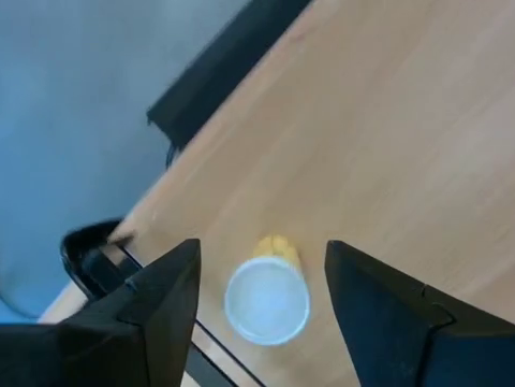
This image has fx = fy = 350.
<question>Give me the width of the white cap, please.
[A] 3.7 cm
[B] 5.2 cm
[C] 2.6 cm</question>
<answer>C</answer>
